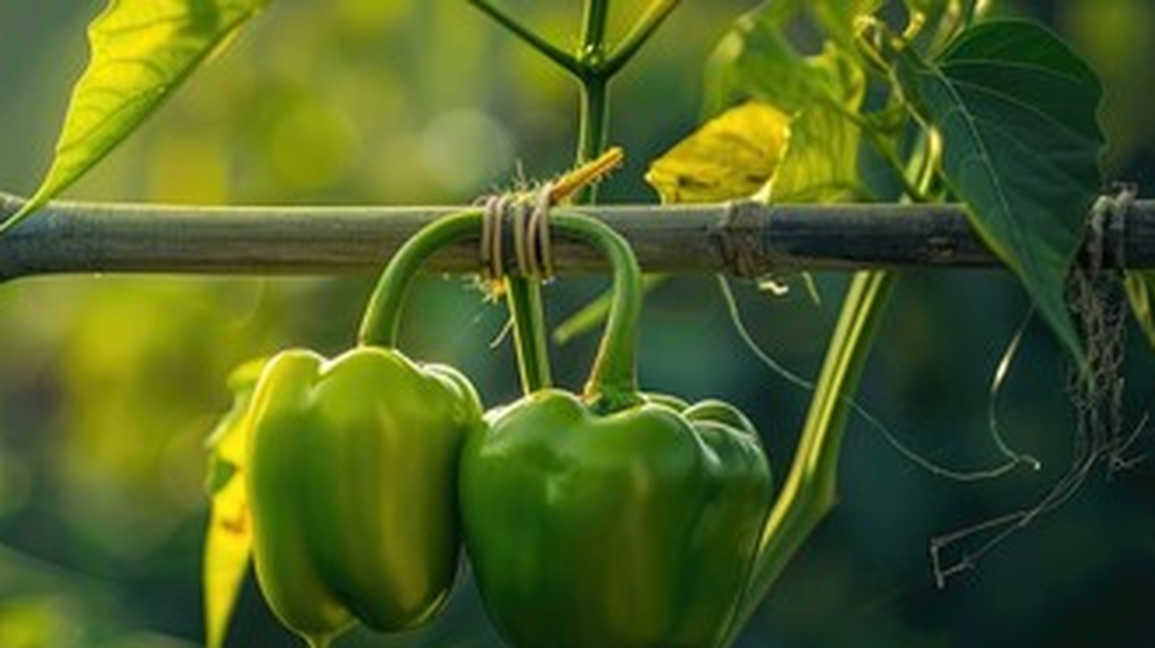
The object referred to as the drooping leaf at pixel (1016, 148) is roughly nine centimetres long.
